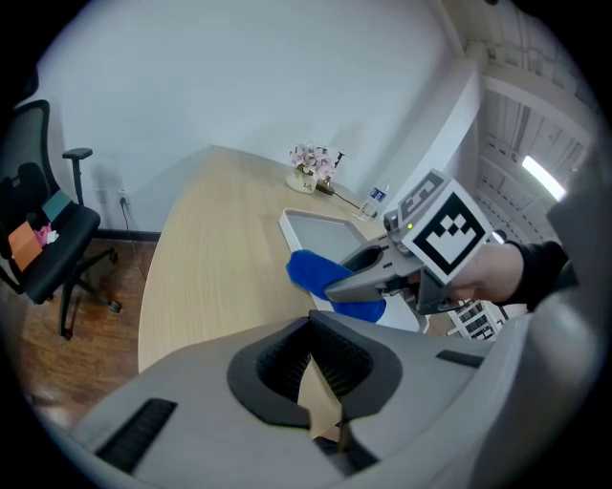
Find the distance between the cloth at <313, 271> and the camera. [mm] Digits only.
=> 193
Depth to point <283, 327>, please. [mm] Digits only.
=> 88
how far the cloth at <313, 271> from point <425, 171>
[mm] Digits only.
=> 1495
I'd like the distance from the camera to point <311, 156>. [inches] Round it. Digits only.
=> 17
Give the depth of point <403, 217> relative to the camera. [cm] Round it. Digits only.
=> 12
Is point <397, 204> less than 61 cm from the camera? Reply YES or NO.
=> NO
